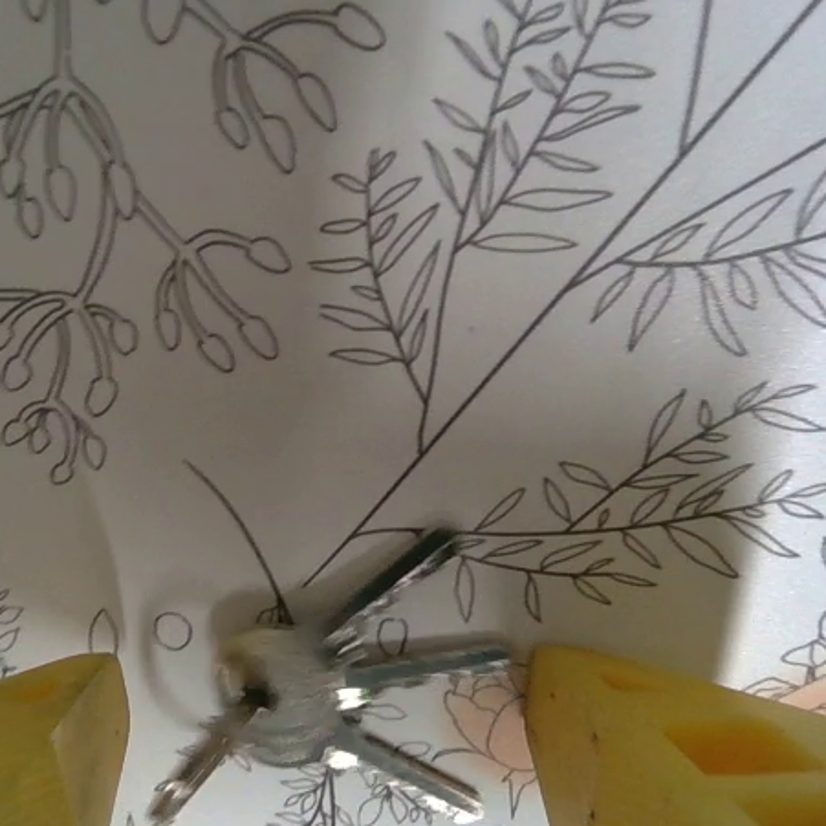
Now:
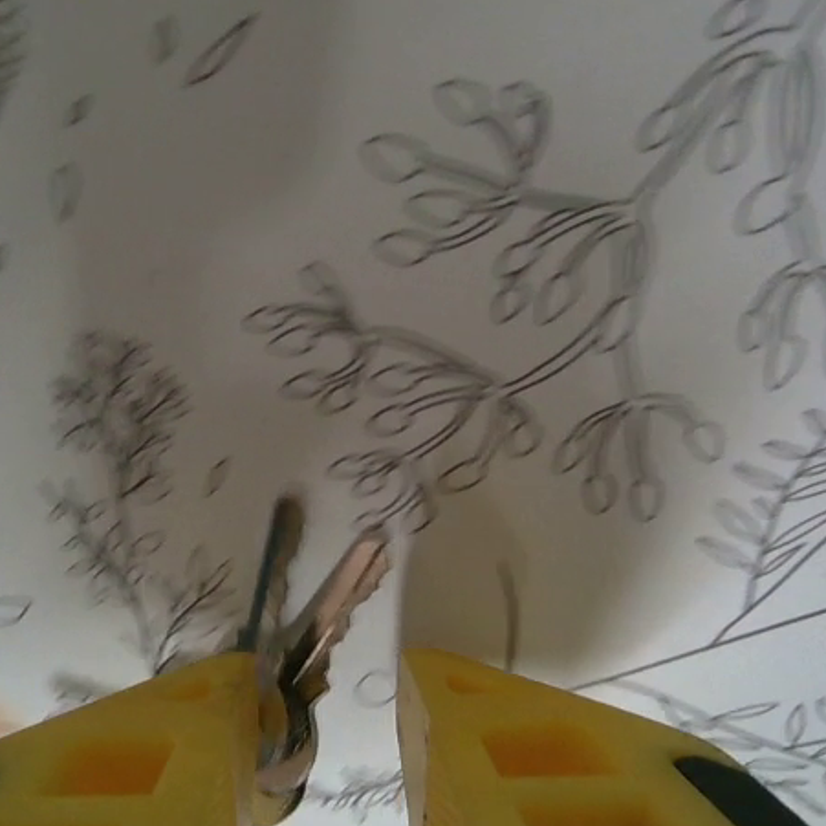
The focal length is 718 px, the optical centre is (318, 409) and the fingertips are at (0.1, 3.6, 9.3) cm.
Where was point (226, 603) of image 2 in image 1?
[9, 603]
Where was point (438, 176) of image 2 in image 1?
out of view
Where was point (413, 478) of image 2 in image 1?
[67, 417]
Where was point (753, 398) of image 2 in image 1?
[279, 189]
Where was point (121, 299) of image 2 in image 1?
out of view
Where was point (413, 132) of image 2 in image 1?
out of view
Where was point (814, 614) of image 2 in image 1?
[488, 378]
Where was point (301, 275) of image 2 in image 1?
out of view
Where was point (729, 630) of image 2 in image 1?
[425, 432]
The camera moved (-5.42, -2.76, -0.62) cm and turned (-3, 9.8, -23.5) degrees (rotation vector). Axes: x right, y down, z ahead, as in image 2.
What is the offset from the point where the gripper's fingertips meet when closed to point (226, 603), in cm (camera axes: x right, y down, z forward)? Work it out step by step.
In image 1: (9, 603)
Lens distortion: small
Corrected for the turn = (9, 603) rotated by (3, -9.8, 23.5) degrees = (-195, 404)
Parallax in x = -195 - 226 = -421 px
Pixels from centre = -195 - 318 = -513 px
Depth = (focal length * move right - pixels from centre * move ahead) / parallax = (718 * (-5.42) - (-513) * (-0.62)) / (-421) = (-3891.56 - 318.06) / (-421) = -4209.62 / (-421) = 10.0 cm
Right of the camera = (x - centre x) * depth / focal length = (226 - 318) * 10.0 / 718 = -1.3 cm
Down from the camera = (y - centre y) * depth / focal length = (603 - 409) * 10.0 / 718 = 2.7 cm
From the fingertips = (right, down, depth) - fingertips = (-1.3, 2.7, 10.0) - (0.1, 3.6, 9.3) = (-1.4, -0.9, 0.7) cm
Would closing now pinch that exact spot? maybe
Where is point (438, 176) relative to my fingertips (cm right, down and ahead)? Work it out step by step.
In image 1: out of view, so can't triangulate
Depth ~ 7.6 cm
Right of the camera = (x - centre x) * depth / focal length = (438 - 318) * 7.6 / 718 = 1.3 cm
Down from the camera = (y - centre y) * depth / focal length = (176 - 409) * 7.6 / 718 = -2.5 cm
From the fingertips = (right, down, depth) - fingertips = (1.3, -2.5, 7.6) - (0.1, 3.6, 9.3) = (1.2, -6.1, -1.7) cm
Would closing now pinch that exact spot? no
